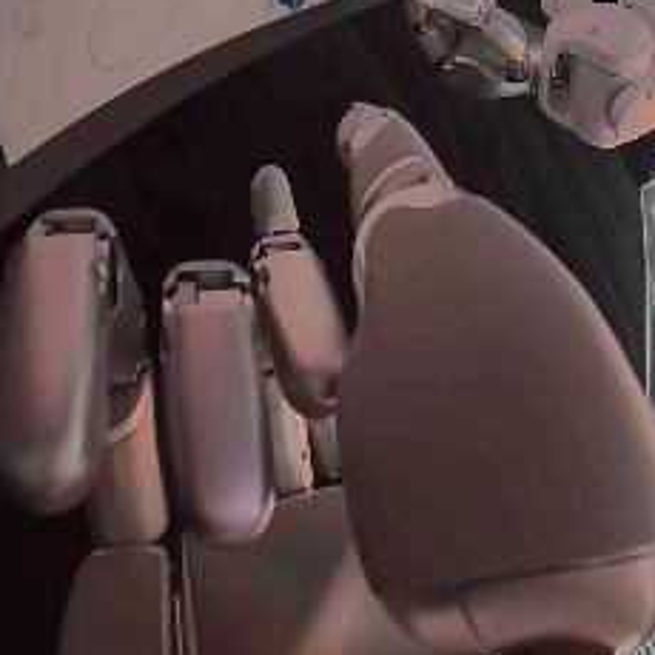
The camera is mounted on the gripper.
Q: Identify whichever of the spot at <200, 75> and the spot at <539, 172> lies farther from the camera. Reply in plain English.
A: The spot at <539, 172>, by depth.
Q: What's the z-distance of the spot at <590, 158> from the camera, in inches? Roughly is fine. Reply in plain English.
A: 65 in from the camera.
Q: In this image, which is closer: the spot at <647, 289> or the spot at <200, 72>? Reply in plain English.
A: The spot at <200, 72>.
